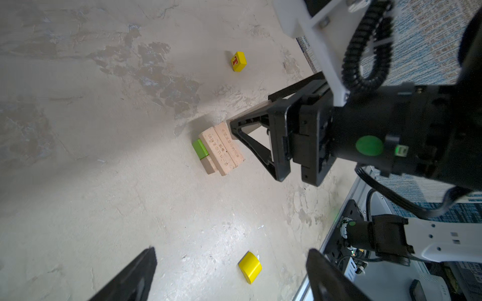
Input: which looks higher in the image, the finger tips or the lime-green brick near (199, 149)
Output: The lime-green brick near (199, 149).
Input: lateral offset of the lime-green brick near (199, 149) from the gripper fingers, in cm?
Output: Left 5.0 cm.
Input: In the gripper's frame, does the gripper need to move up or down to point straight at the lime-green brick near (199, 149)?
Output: Down.
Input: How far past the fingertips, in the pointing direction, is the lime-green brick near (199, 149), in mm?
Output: Approx. 192 mm.
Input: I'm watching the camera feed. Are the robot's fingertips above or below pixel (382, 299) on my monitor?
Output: Above.
